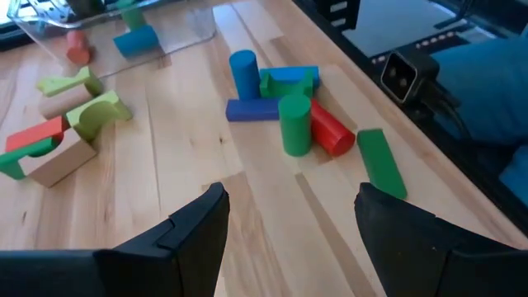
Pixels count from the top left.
How far is the green cylinder at pixel (294, 103) displaced sideways from the gripper fingers? Reply in plain English.

1.4 centimeters to the right, roughly.

How far is it, along the gripper's heading, from the fingertips to the green cylinder at pixel (294, 103)? Reply in plain English.

About 14.1 centimeters along the axis.

For the green cylinder at pixel (294, 103), give the up-or-down offset from the gripper's boresight in the wrist image. Reply in plain English.

That's 1.4 centimeters up, gripper frame.

